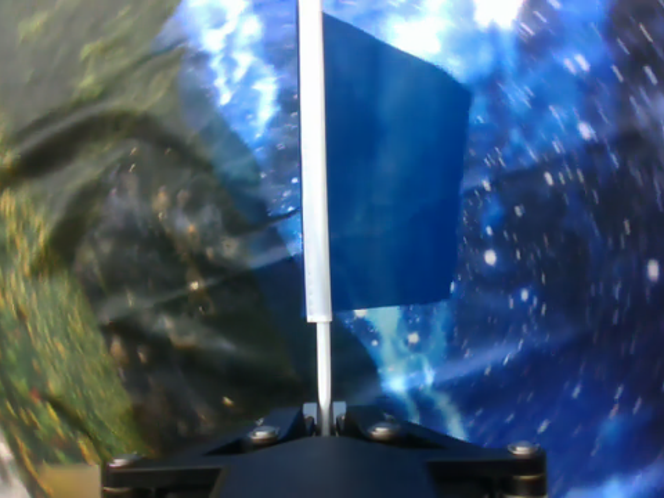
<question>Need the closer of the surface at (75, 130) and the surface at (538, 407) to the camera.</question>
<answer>The surface at (538, 407)</answer>
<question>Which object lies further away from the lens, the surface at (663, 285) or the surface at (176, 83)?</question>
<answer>The surface at (176, 83)</answer>
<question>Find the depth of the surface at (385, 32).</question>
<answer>0.492 m</answer>
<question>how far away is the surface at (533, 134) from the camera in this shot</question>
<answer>0.469 m</answer>
